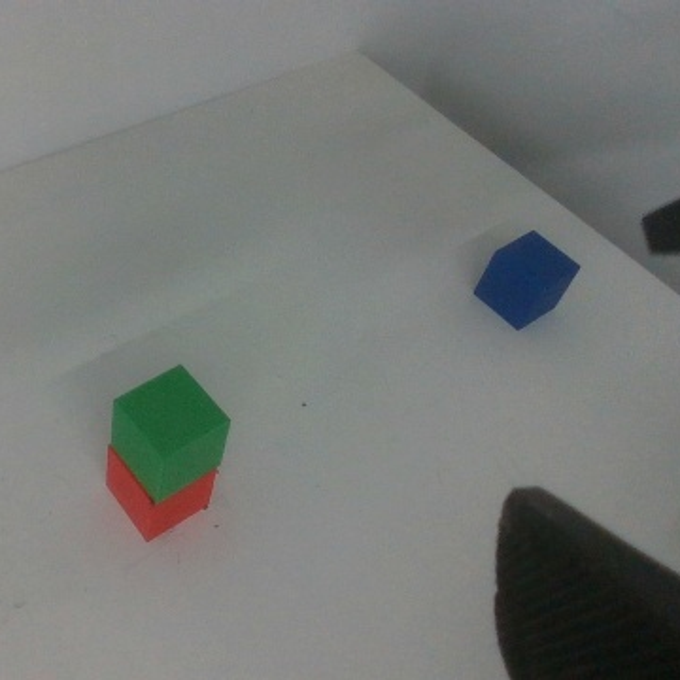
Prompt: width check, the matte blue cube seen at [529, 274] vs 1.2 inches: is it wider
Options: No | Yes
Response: Yes

